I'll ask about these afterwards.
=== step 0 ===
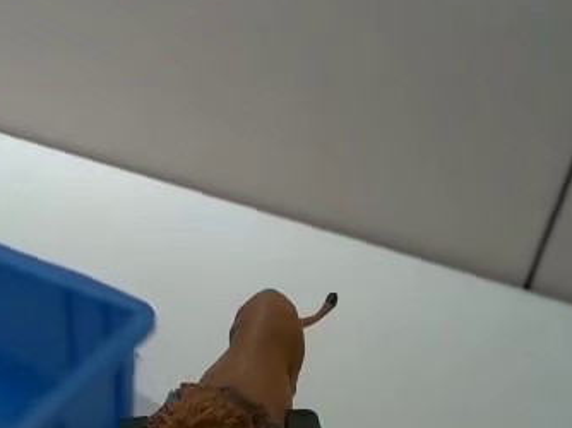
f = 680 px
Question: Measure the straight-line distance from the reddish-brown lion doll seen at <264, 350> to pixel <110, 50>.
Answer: Best guess: 481 millimeters.

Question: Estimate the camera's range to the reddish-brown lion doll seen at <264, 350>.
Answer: Looks like 178 millimeters.

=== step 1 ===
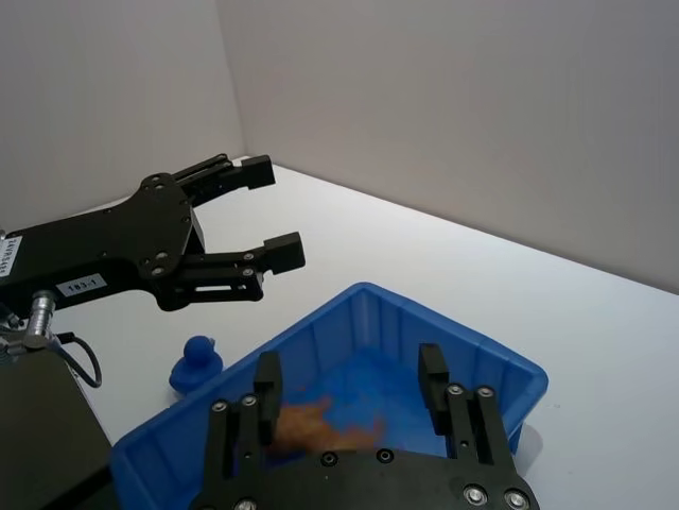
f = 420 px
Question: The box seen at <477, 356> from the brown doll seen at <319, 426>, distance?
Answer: Around 131 millimeters.

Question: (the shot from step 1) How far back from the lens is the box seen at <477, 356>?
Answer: About 315 millimeters.

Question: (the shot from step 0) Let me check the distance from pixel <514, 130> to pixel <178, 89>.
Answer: Close to 272 millimeters.

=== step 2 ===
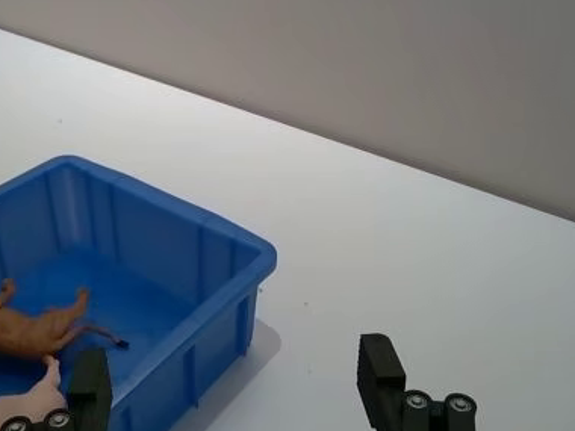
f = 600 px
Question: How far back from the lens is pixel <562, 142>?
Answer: Its depth is about 502 millimeters.

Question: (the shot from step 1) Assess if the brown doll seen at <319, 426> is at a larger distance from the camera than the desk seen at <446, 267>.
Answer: no

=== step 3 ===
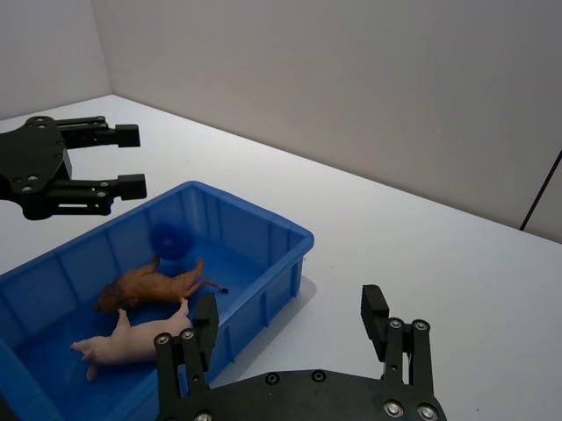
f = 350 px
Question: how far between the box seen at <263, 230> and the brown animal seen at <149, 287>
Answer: Roughly 126 millimeters in a straight line.

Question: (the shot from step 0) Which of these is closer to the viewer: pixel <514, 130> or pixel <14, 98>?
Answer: Pixel <514, 130>, it seems.

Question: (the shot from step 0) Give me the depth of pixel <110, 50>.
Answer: Approximately 598 millimeters.

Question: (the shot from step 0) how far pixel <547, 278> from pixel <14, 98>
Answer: I'd say 513 millimeters.

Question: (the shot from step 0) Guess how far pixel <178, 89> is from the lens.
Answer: I'd estimate 590 millimeters.

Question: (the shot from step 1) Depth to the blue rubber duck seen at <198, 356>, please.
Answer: About 376 millimeters.

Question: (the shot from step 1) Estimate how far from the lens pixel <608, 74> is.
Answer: It's roughly 408 millimeters from the lens.

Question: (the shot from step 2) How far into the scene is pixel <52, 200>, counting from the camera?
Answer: Roughly 393 millimeters.

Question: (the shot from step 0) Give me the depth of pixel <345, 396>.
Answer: I'd say 403 millimeters.

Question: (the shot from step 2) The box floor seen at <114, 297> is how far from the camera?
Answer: Around 389 millimeters.

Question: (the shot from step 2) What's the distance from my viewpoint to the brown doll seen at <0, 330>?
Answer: It's about 316 millimeters away.

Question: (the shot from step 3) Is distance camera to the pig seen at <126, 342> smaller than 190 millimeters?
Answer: no

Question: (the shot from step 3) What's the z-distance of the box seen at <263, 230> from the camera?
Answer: It's 368 millimeters away.

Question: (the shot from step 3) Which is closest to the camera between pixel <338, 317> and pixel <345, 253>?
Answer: Pixel <338, 317>, it seems.

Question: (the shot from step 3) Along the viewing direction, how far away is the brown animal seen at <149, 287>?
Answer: Approximately 329 millimeters.

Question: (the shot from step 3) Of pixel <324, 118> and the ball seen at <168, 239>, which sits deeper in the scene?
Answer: Pixel <324, 118>, by depth.

